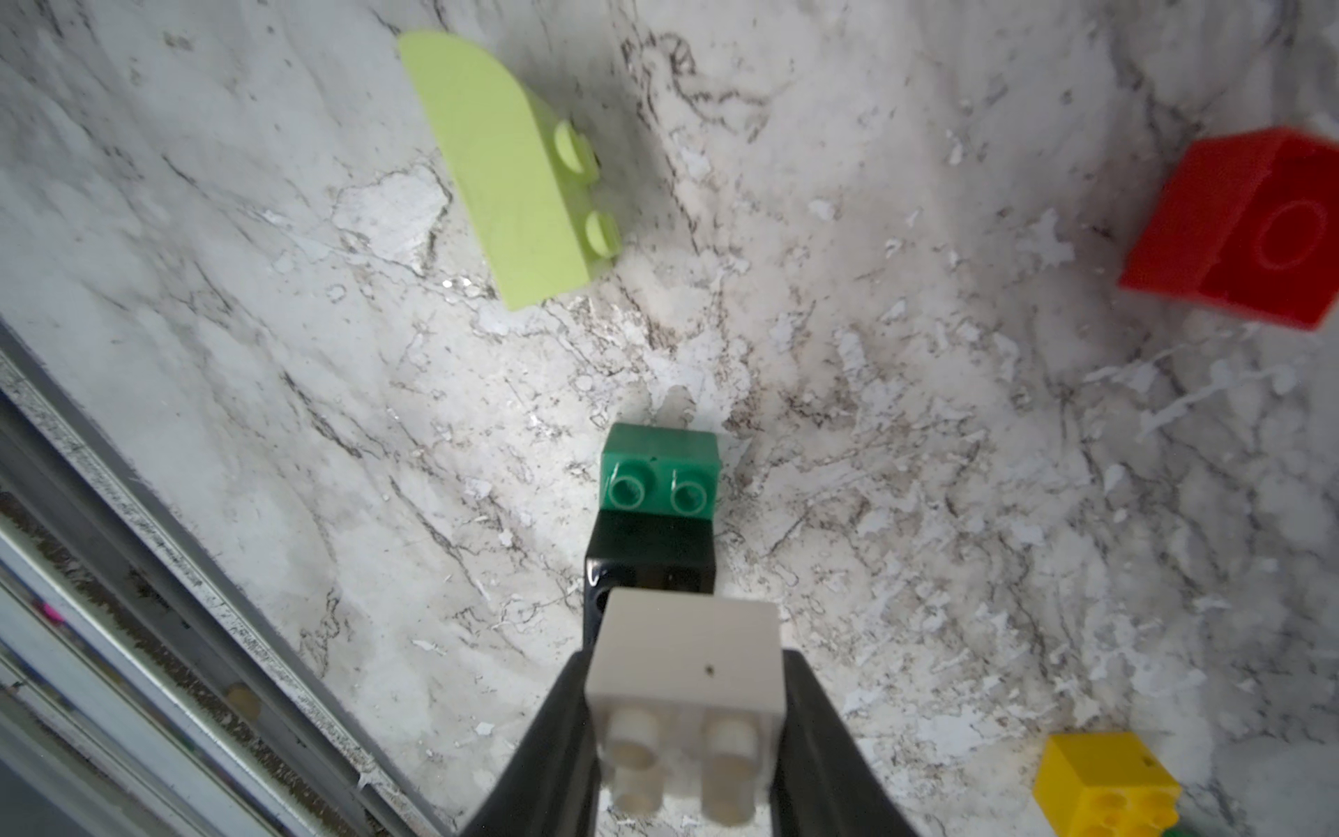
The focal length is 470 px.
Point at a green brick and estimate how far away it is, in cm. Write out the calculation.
Position in the image: (659, 470)
Edges: (601, 466), (719, 476)
Apparent span = sqrt((719 - 601)**2 + (476 - 466)**2) = 118 px
True span ~ 3.1 cm
Distance from the camera = focal length * true span / apparent span = 470 * 3.1 / 118 = 12.3 cm
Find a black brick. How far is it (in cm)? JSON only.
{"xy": [653, 570], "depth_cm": 11.3}
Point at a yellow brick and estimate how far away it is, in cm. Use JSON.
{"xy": [1101, 790], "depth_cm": 16.1}
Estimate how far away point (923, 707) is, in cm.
17.5
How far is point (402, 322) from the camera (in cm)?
13.2
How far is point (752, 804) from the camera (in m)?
0.077
